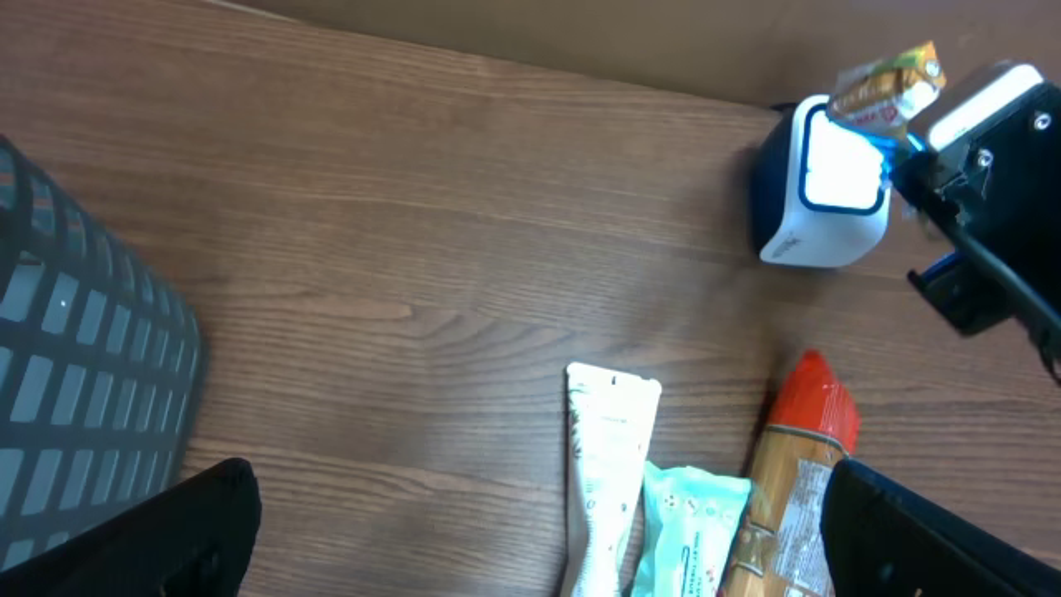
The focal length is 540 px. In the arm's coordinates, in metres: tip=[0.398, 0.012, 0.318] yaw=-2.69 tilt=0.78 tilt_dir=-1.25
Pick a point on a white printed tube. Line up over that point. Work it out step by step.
White printed tube: at (614, 398)
Going straight down, the gripper lands at: (476, 479)
Error right in the image ≈ 0.103 m
Error up in the image ≈ 0.060 m
Image right, in the arm's axes = (cos(yaw), sin(yaw)) = (cos(-2.69), sin(-2.69)) = (-0.900, -0.436)
Image up, in the arm's axes = (-sin(yaw), cos(yaw)) = (0.436, -0.900)
Move = error right × image right + error up × image up = 0.103 × (-0.900, -0.436) + 0.060 × (0.436, -0.900) = (-0.067, -0.099) m
New position = tip + move = (0.398, 0.012) + (-0.067, -0.099) = (0.331, -0.087) m
Distance to move = √((-0.067)² + (-0.099)²) = 0.120 m
Lined up already (within 0.02 m)? 0.120 ≥ 0.02, so no
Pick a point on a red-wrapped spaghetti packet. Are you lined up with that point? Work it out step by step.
Red-wrapped spaghetti packet: at (808, 438)
Going straight down, the gripper lands at: (476, 479)
Error right in the image ≈ 0.238 m
Error up in the image ≈ 0.029 m
Image right, in the arm's axes = (cos(yaw), sin(yaw)) = (cos(-2.69), sin(-2.69)) = (-0.900, -0.436)
Image up, in the arm's axes = (-sin(yaw), cos(yaw)) = (0.436, -0.900)
Move = error right × image right + error up × image up = 0.238 × (-0.900, -0.436) + 0.029 × (0.436, -0.900) = (-0.202, -0.130) m
New position = tip + move = (0.398, 0.012) + (-0.202, -0.130) = (0.196, -0.118) m
Distance to move = √((-0.202)² + (-0.130)²) = 0.240 m
Lined up (within 0.02 m)? 0.240 ≥ 0.02, so no
